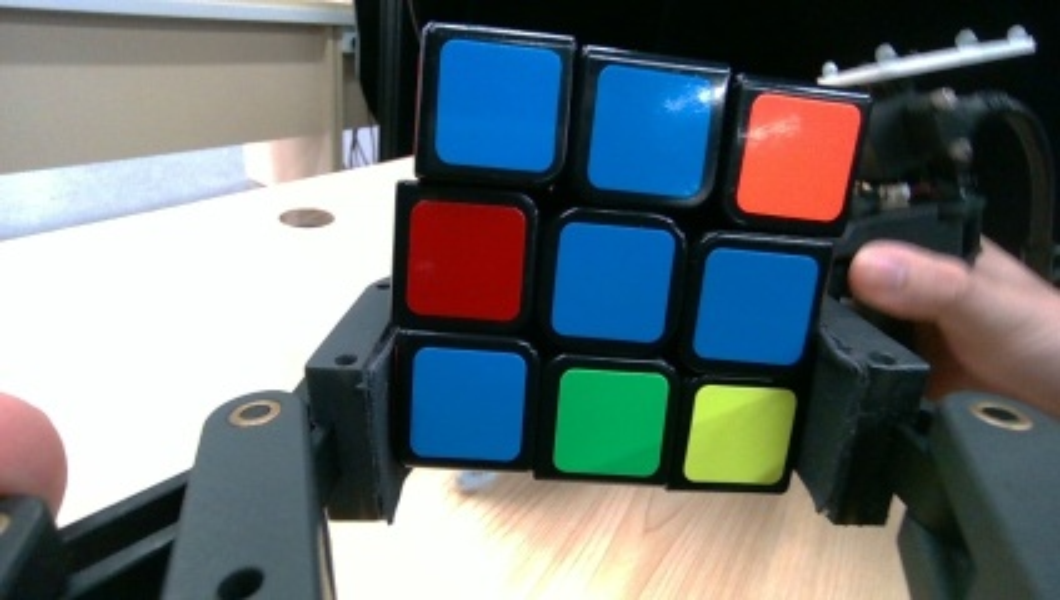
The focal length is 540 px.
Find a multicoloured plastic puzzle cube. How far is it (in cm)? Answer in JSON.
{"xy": [623, 203], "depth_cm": 7.9}
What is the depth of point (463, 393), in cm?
8.2
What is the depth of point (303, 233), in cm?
46.6
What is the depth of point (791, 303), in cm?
8.1
